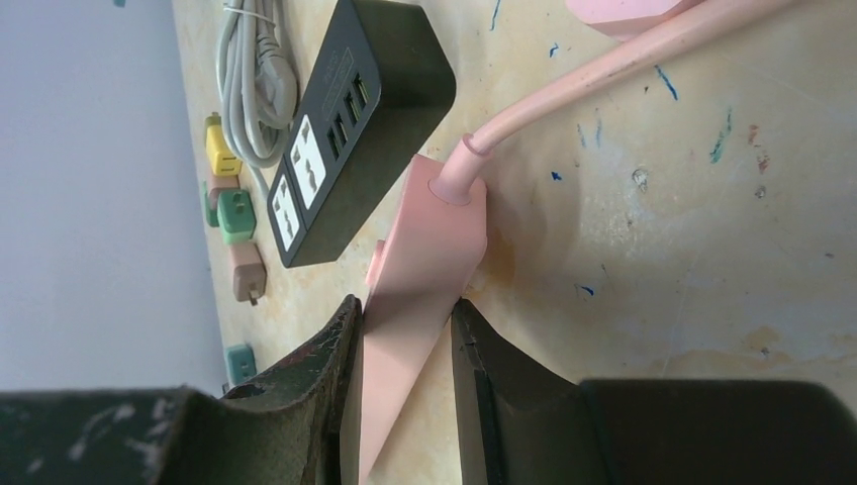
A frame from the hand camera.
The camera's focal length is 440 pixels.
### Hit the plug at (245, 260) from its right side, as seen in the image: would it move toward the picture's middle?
No

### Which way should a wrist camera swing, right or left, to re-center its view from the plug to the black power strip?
Right

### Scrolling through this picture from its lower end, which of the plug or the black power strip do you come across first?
The plug

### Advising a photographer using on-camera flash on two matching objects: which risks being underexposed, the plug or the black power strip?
The plug

